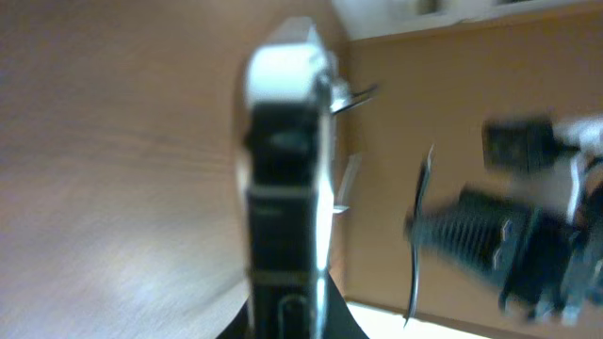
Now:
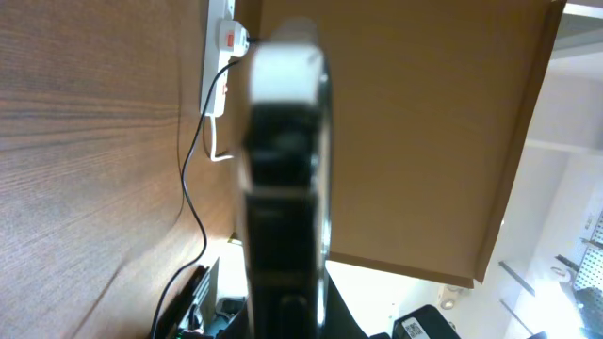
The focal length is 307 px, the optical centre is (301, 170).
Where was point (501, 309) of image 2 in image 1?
out of view
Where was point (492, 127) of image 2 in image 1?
out of view
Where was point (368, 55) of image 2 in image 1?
[467, 99]
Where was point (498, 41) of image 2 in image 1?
out of view
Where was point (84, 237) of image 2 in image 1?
[220, 249]
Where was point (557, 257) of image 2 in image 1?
out of view
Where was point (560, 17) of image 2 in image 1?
out of view
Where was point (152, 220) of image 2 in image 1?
hidden
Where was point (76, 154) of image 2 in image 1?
[218, 177]
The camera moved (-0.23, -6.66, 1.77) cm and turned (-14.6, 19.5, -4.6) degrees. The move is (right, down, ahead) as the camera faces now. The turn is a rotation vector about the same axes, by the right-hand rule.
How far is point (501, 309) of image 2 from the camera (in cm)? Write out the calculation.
Match in image 1: out of view, so can't triangulate
Depth by eye ≈ 255.2 cm
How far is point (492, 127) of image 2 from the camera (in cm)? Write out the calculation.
Match in image 1: out of view, so can't triangulate
Depth by eye ≈ 84.5 cm
